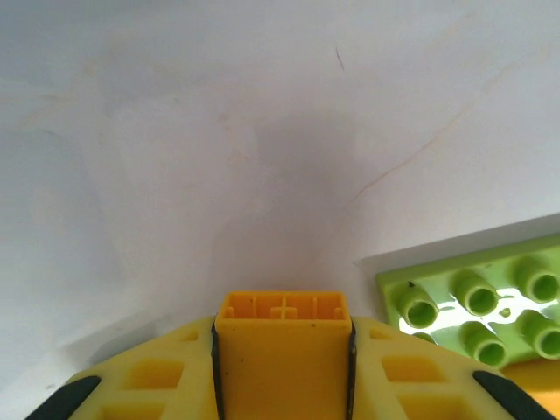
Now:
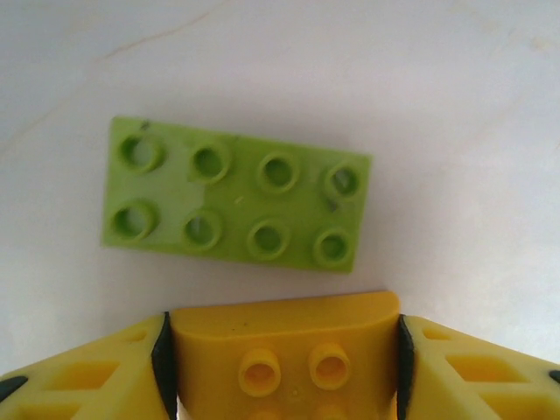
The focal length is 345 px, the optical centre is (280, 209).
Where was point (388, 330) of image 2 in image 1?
moved
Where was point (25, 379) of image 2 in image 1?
on the gripper
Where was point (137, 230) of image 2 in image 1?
hidden
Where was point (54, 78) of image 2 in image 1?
[317, 226]
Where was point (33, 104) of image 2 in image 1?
[305, 250]
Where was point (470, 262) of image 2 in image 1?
out of view
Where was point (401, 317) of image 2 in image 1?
on the gripper
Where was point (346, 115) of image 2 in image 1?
out of view
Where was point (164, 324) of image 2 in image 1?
on the gripper
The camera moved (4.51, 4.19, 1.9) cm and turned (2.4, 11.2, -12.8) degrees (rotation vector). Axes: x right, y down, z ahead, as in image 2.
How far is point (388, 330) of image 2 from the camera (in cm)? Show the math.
Same point in image 1: it moved, so can't triangulate
Depth by eye ≈ 8.3 cm
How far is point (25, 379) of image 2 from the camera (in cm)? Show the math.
Same point in image 1: it moves with the camera, so can't triangulate
Depth by eye ≈ 6.2 cm
